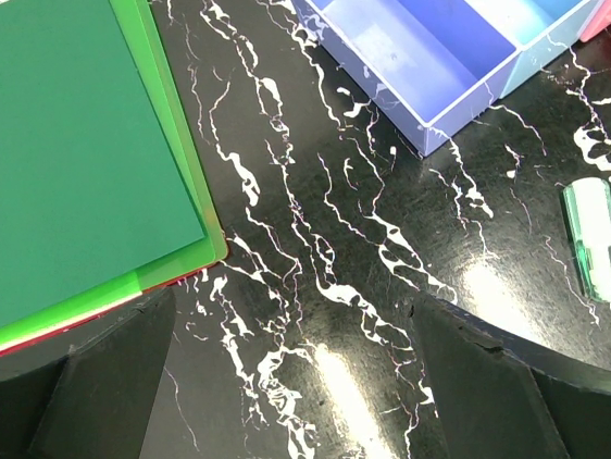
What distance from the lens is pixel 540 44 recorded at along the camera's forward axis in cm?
27.9

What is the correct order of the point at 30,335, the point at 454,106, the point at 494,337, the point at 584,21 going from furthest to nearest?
the point at 30,335
the point at 584,21
the point at 454,106
the point at 494,337

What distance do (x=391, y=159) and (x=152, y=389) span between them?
0.879 feet

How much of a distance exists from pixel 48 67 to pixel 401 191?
1.151 feet

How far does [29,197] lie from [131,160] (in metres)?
0.093

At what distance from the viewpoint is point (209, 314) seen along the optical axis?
0.354m

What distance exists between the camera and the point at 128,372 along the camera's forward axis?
10.8 centimetres

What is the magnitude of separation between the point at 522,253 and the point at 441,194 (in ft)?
0.239

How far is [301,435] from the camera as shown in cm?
32.1

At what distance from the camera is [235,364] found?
34.2 centimetres

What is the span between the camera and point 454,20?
316mm

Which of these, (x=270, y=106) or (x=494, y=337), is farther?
(x=270, y=106)

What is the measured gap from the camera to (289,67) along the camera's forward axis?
0.378 metres

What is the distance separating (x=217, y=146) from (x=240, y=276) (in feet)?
0.390

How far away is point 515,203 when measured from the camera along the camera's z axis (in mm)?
318

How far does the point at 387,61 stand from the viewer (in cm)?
35.6

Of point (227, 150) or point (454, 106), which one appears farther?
point (227, 150)

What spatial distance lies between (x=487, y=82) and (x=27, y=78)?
0.403 metres

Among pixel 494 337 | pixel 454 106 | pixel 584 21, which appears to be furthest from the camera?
pixel 584 21

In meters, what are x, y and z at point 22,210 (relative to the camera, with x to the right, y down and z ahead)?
(-0.247, -0.017, 0.364)

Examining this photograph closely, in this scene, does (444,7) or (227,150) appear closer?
(444,7)

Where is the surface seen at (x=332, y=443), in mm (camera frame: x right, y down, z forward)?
(20, 163, 315)

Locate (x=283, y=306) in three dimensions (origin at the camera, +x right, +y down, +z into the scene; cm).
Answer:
(-1.8, 6.2, 34.2)
